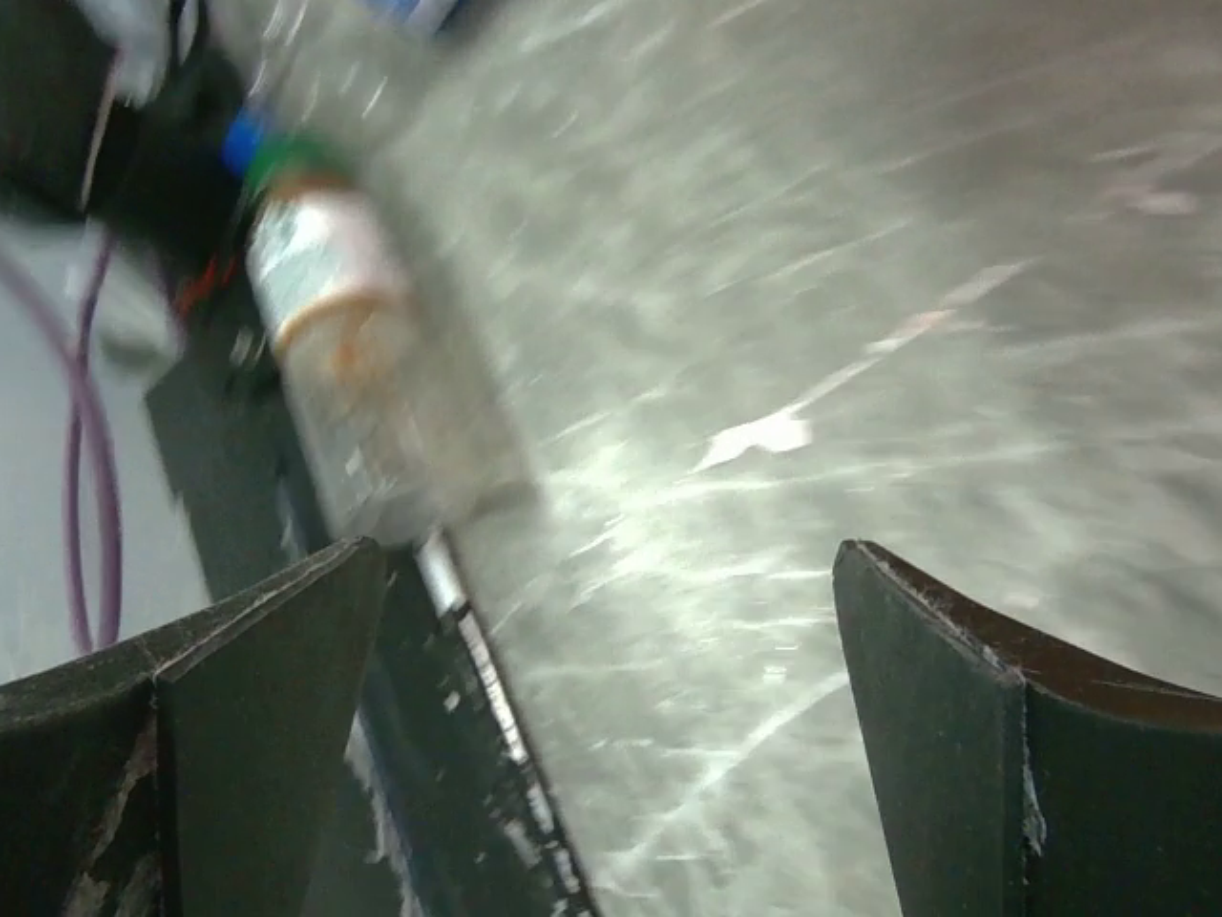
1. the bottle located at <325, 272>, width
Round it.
2 in.
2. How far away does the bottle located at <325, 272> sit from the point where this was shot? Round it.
12 in.
